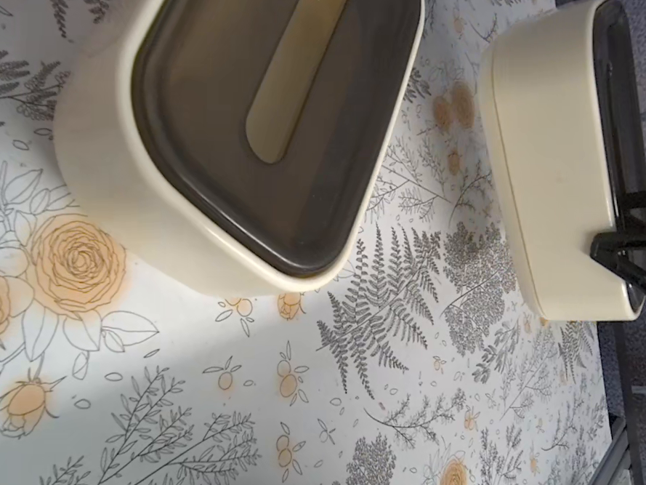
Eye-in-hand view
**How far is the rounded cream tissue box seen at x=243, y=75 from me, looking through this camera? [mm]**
approximately 187mm

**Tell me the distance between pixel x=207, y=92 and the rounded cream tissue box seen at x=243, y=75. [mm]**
approximately 20mm

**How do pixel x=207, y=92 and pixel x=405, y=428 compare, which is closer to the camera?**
pixel x=207, y=92

